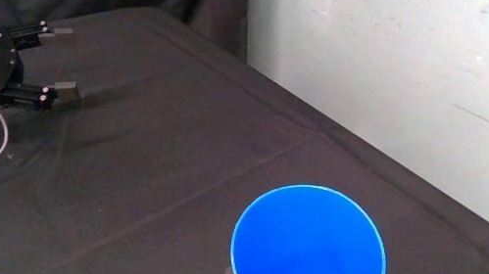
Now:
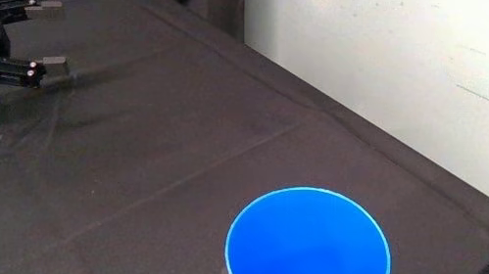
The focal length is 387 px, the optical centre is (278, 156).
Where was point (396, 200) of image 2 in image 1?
[391, 220]
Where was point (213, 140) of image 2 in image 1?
[215, 160]
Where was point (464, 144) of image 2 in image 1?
[461, 162]
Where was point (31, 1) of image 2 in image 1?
[44, 28]
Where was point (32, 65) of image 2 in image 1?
[45, 90]
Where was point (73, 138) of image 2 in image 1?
[81, 157]
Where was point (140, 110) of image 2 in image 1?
[145, 129]
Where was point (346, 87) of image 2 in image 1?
[346, 104]
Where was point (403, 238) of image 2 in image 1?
[397, 257]
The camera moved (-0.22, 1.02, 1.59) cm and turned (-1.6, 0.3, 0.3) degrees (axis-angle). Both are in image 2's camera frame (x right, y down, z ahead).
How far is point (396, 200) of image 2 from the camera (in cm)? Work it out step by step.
Same point in image 1: (391, 220)
Lens distortion: small
With the camera's turn undone = (391, 220) rotated by (1.6, -0.3, -0.3) degrees = (389, 208)
Shift in y = 208 - 200 = 8 px, too small to triangulate
Estimated depth ~ 37.5 cm
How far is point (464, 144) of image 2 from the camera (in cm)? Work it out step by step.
Same point in image 1: (461, 162)
Lens distortion: small
With the camera's turn undone = (461, 162) rotated by (1.6, -0.3, -0.3) degrees = (459, 150)
Shift in y = 150 - 144 = 6 px, too small to triangulate
Estimated depth ~ 67.1 cm
